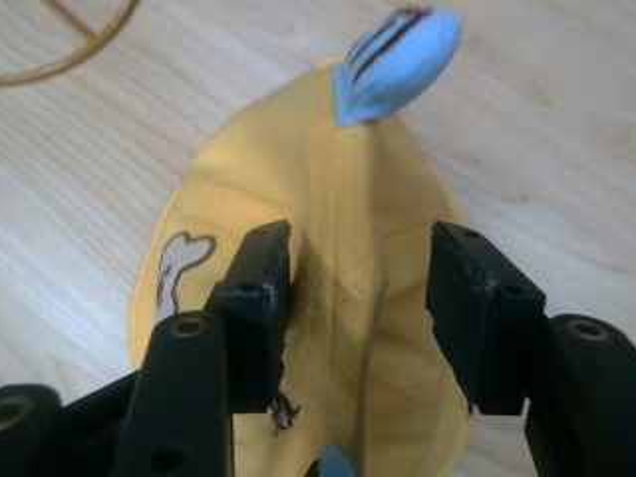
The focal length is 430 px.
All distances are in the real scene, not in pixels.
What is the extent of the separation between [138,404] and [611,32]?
0.329m

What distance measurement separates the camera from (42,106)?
0.807 feet

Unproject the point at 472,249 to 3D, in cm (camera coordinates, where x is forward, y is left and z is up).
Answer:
(8.7, -3.1, -0.2)

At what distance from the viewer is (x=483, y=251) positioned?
0.087m

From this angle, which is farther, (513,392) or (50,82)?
(50,82)

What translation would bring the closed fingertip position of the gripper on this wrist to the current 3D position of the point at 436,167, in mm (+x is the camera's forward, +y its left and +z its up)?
(132, -58, 46)

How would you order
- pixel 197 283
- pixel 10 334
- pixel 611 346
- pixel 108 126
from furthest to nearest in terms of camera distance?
pixel 108 126 > pixel 10 334 > pixel 197 283 > pixel 611 346

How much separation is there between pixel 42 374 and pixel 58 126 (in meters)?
0.136

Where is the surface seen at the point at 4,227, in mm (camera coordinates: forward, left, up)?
(231, 169, 6)

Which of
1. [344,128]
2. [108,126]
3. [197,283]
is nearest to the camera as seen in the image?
[344,128]

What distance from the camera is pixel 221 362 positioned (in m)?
0.062

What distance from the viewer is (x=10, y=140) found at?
0.242 metres

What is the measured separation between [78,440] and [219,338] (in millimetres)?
24

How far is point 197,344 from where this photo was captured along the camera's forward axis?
0.065 metres

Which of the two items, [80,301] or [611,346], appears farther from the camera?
[80,301]

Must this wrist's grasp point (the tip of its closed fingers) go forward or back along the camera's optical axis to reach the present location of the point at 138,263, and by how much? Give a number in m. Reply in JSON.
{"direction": "forward", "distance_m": 0.117}

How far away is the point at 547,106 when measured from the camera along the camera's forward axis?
0.254 metres

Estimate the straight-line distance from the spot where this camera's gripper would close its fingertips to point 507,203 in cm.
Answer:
16.4

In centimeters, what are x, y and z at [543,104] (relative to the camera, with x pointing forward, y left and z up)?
(25.4, -13.3, 7.9)

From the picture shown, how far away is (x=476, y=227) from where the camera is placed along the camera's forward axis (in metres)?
0.238

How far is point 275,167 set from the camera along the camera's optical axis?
12.6 cm

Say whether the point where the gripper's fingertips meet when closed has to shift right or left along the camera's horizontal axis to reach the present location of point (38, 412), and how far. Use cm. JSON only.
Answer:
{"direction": "left", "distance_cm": 4.4}

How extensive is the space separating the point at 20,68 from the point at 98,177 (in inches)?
3.36

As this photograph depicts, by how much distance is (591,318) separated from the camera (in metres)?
0.070

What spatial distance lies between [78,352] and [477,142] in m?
0.244

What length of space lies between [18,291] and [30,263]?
0.015 metres

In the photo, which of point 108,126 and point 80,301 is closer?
point 80,301
